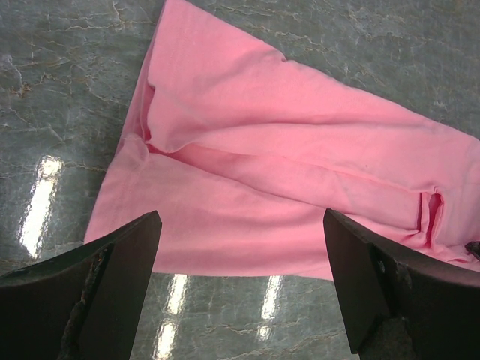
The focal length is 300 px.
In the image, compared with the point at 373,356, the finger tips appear higher.
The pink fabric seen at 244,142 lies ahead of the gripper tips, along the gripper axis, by 11.3 centimeters.
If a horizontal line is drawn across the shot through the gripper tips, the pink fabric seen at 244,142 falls above it.
